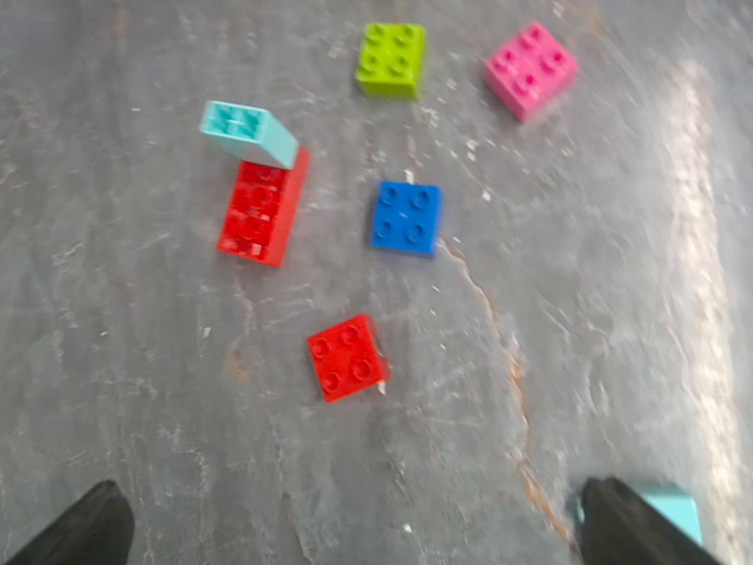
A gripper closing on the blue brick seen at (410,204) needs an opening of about 3.2 cm.
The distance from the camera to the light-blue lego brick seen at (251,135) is 23.2 cm.
